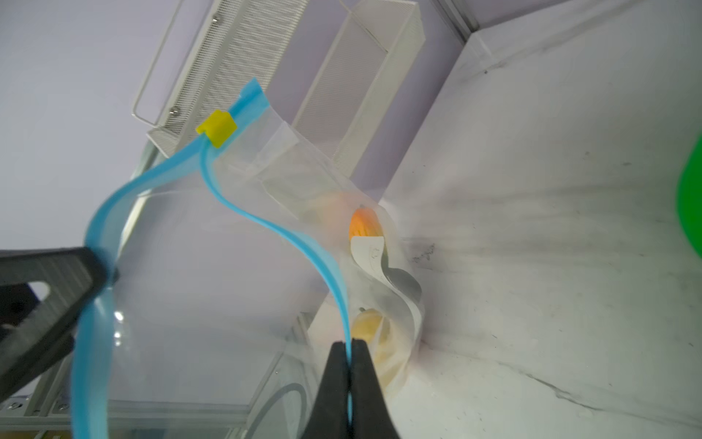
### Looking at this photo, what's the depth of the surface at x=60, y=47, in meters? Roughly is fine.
0.32

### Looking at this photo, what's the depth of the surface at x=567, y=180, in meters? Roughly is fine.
0.28

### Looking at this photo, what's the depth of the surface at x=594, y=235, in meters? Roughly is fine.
0.24

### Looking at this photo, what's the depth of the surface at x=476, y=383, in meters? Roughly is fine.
0.27

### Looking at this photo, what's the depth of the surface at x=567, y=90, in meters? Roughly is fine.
0.31

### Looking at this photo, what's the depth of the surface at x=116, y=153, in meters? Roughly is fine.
0.37

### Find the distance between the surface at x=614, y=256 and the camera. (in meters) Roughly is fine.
0.23

